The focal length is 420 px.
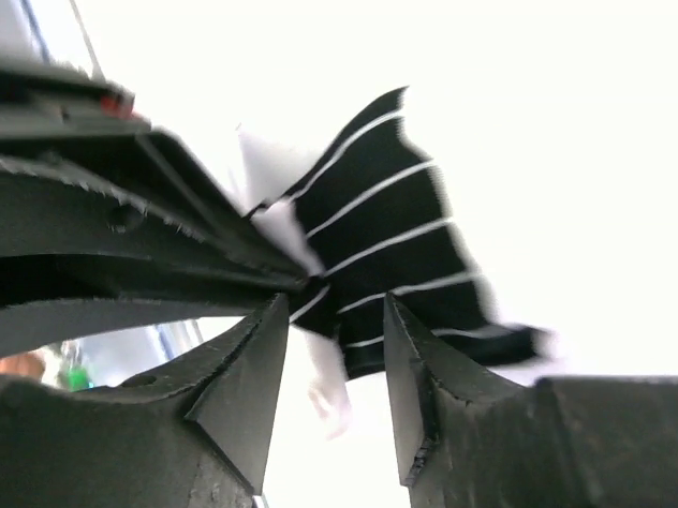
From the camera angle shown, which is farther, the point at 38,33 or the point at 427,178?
the point at 38,33

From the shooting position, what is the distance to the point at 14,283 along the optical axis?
0.11 metres

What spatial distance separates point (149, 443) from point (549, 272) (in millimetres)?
101

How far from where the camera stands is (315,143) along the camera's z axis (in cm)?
15.6

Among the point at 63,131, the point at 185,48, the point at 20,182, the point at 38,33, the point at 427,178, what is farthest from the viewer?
the point at 38,33

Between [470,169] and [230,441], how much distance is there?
90mm

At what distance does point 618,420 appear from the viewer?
0.104ft

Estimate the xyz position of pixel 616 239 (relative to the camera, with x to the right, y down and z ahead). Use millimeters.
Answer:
(66, -3, 97)

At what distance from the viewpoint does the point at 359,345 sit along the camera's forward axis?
0.561 feet

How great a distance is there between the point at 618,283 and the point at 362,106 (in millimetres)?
89

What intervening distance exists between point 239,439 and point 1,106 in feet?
0.32

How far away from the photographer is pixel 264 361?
114 mm

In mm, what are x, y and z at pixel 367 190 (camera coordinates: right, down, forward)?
(10, -22, 144)

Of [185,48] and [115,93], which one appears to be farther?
[185,48]

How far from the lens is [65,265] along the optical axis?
12.1 cm

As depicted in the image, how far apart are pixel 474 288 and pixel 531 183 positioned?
0.122 feet

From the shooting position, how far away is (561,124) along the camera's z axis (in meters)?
0.10

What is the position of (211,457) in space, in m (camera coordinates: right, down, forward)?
(-0.022, 0.035, 0.074)

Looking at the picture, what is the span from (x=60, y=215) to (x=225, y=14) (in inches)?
4.52

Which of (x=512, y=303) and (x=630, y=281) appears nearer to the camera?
(x=630, y=281)

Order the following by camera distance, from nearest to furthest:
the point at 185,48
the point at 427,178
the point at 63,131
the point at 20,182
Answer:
the point at 20,182
the point at 63,131
the point at 427,178
the point at 185,48

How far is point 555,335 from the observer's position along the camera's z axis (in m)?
0.12

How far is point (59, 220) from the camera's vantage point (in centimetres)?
9.4
